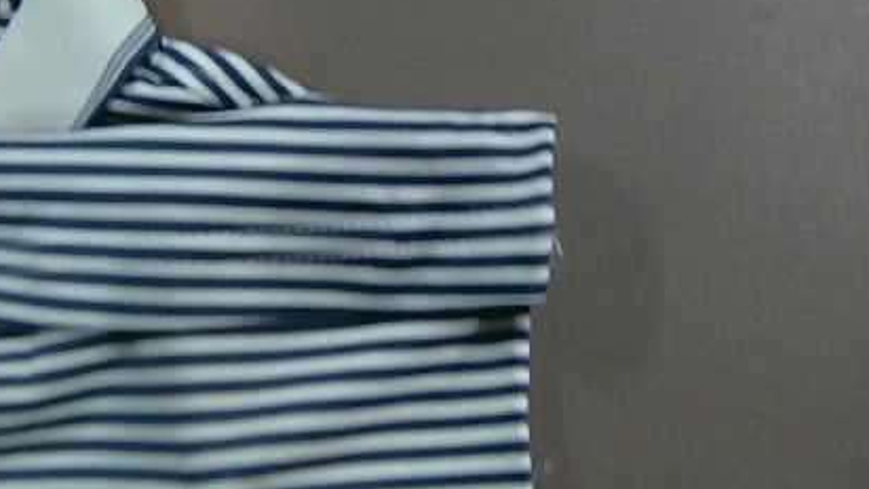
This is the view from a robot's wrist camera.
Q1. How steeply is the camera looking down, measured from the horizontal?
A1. around 76 deg

